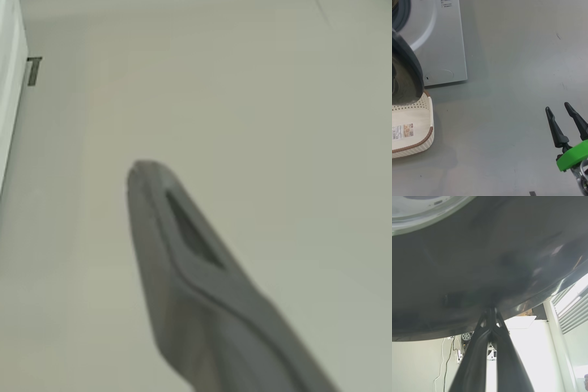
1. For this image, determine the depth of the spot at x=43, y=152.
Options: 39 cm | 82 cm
82 cm
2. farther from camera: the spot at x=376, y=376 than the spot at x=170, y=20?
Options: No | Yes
No
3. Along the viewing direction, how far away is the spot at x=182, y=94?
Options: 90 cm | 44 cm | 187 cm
90 cm
